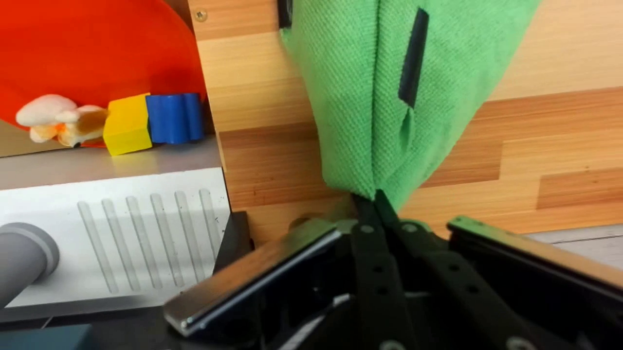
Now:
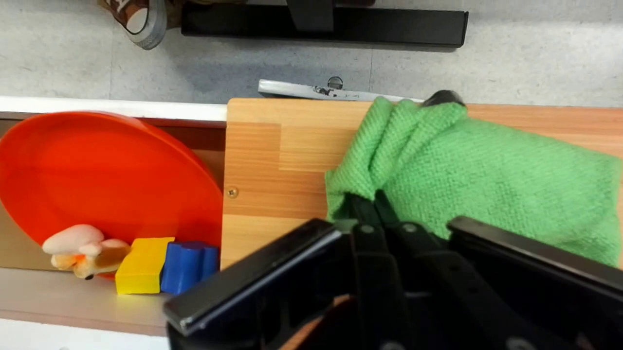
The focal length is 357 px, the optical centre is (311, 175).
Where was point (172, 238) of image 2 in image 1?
[148, 93]
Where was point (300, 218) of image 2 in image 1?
[278, 31]
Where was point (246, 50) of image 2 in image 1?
out of view
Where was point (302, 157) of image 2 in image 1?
out of view
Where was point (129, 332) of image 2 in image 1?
[138, 176]
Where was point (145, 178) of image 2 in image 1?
[98, 29]
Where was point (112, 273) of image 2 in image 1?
[97, 139]
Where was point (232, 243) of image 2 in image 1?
[215, 71]
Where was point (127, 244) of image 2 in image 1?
[103, 108]
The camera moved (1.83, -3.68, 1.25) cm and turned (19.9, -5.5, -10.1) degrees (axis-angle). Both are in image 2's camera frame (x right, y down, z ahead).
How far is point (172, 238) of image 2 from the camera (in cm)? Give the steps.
Same point in image 1: (148, 93)
Lens distortion: small
Corrected for the turn = (148, 93) rotated by (-19.9, 5.5, 10.1) degrees = (197, 196)
Parallax in y = 196 − 238 = -42 px
Pixels from centre = 196 − 175 = 21 px
Depth = (focal length × move down − pixels from centre × move ahead) / parallax = (357 × (-3.68) − 21 × 1.25) / (-42) = (-1313.76 − 26.25) / (-42) = -1340.01 / (-42) = 31.9 cm
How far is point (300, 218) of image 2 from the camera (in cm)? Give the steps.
Same point in image 1: (278, 31)
Lens distortion: small
Corrected for the turn = (278, 31) rotated by (-19.9, 5.5, 10.1) degrees = (327, 161)
Parallax in y = 161 − 218 = -57 px
Pixels from centre = 161 − 175 = -14 px
Depth = (focal length × move down − pixels from centre × move ahead) / parallax = (357 × (-3.68) − (-14) × 1.25) / (-57) = (-1313.76 − (-17.5)) / (-57) = -1296.26 / (-57) = 22.7 cm
